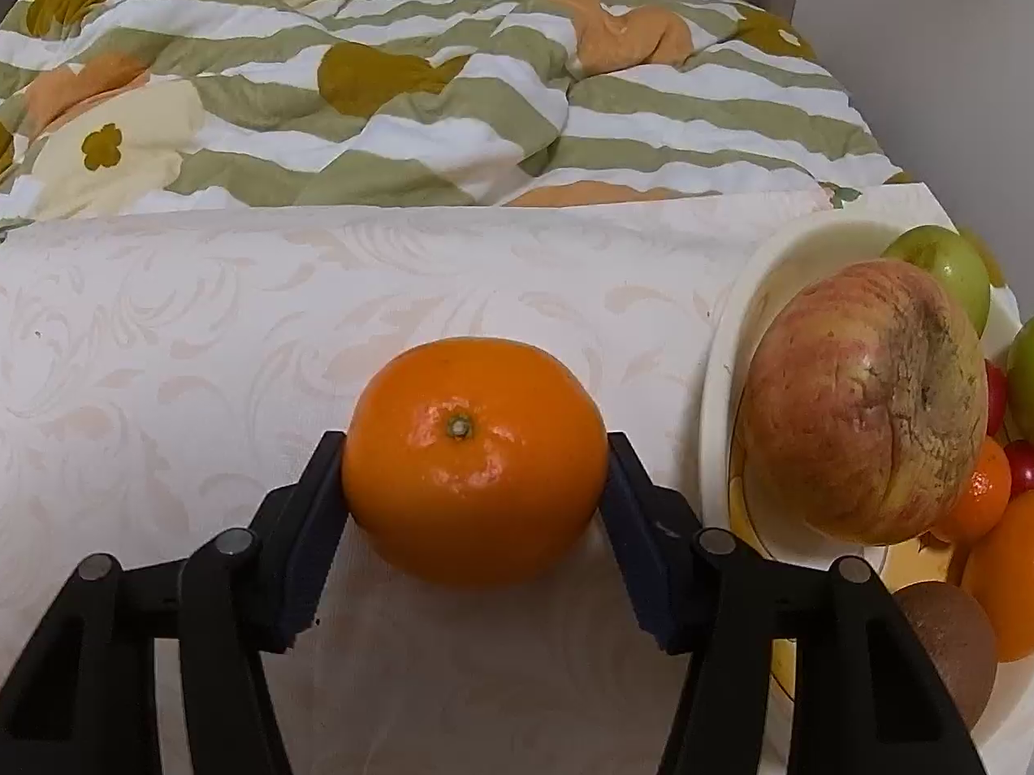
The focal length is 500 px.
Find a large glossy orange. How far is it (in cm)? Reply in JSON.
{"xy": [477, 443], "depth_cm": 9.0}
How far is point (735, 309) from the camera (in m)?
0.118
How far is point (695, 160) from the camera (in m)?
0.459
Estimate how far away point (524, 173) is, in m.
0.440
